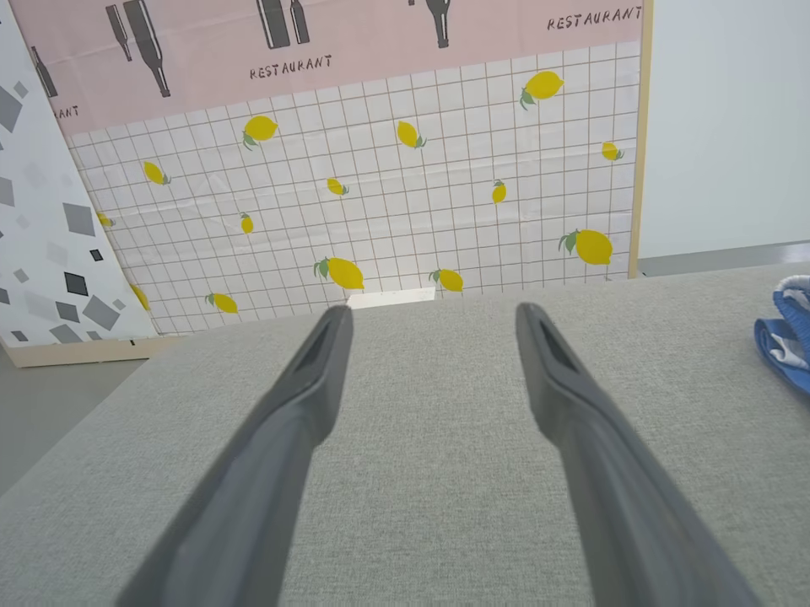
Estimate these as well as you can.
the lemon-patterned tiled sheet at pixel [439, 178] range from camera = 35.3 inches.
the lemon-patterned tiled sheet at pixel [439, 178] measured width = 18.3 inches.
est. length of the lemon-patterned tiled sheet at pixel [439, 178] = 49.1 inches.
